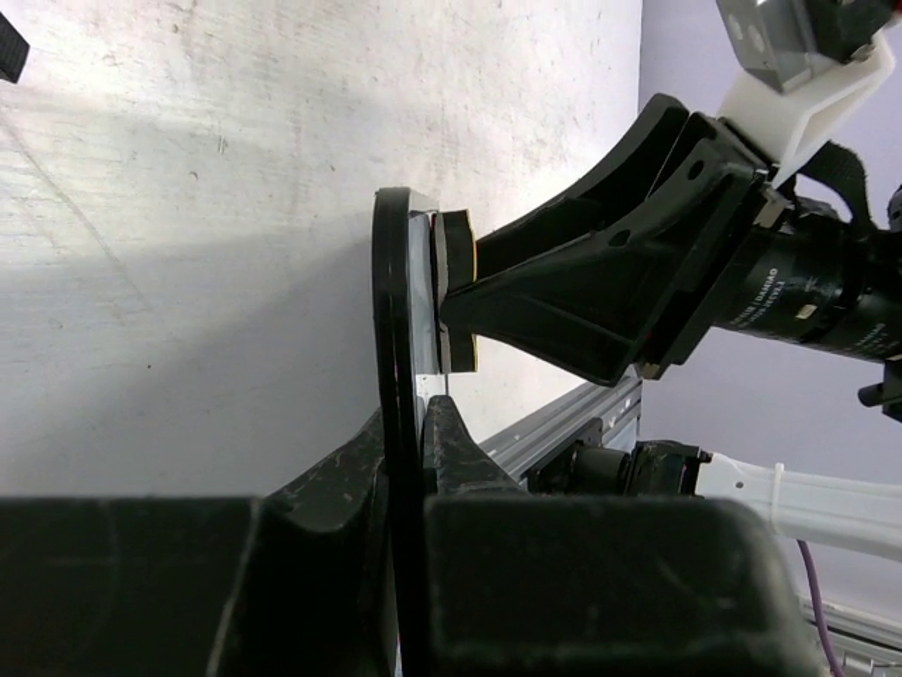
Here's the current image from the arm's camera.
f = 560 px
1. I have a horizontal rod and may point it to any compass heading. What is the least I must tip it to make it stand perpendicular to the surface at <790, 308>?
Around 29°.
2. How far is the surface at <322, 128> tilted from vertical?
Around 90°.
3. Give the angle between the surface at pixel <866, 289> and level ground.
Around 55°.
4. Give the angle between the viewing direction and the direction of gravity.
Around 58°.
